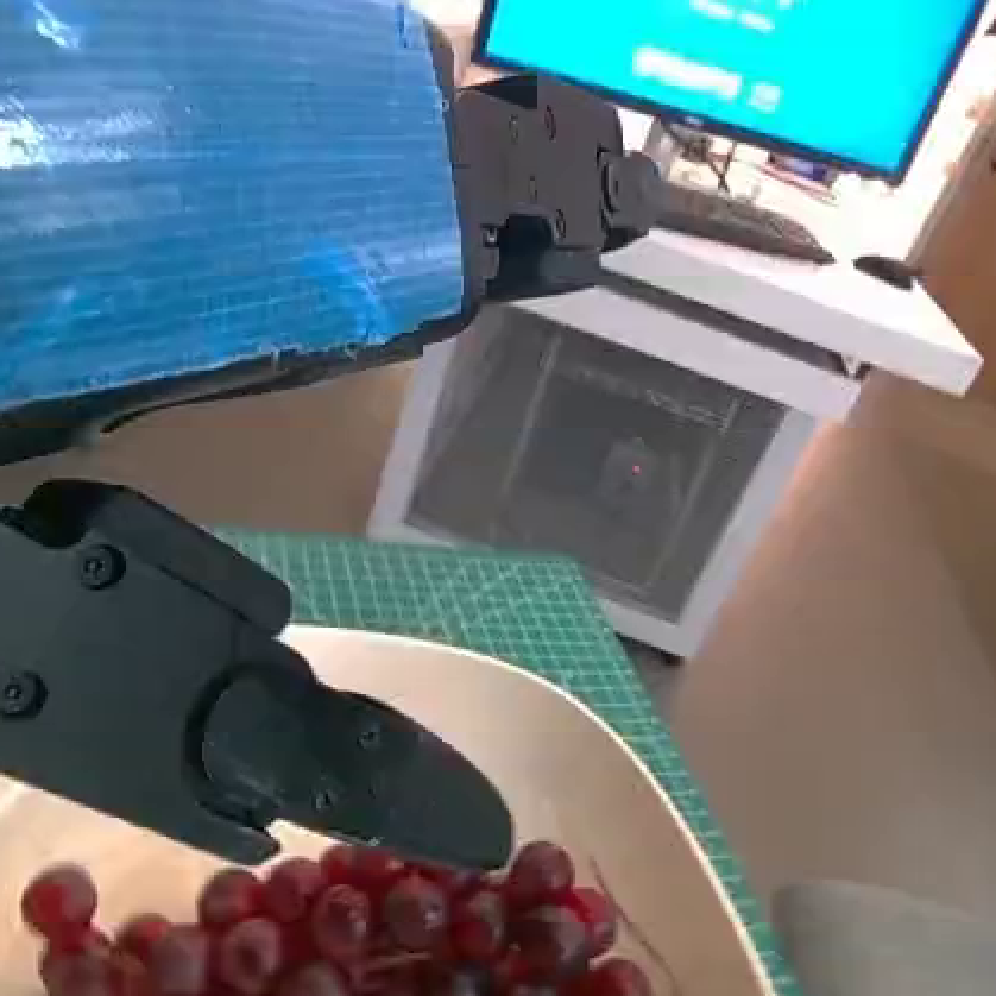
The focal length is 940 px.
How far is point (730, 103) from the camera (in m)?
1.144
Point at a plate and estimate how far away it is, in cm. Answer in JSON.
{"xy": [574, 745], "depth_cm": 31.6}
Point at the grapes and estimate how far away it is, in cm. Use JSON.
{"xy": [352, 947], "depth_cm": 22.9}
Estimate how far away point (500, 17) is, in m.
1.111
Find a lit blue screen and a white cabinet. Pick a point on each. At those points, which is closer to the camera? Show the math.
Lit blue screen: at (766, 27), depth ≈ 110.2 cm
White cabinet: at (645, 455), depth ≈ 153.5 cm
Depths: 110.2 < 153.5
Closer: lit blue screen
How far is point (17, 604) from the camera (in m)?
0.077
